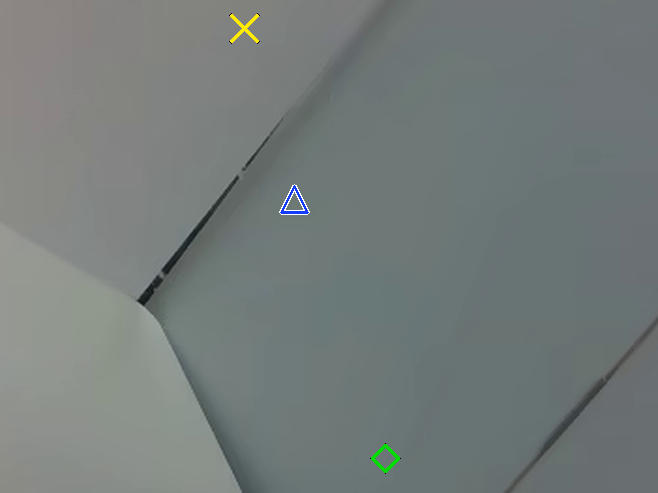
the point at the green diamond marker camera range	61.9 centimetres.
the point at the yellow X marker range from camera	80.5 centimetres.
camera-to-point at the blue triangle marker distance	80.4 centimetres.
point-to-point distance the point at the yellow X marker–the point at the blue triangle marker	12.3 centimetres.
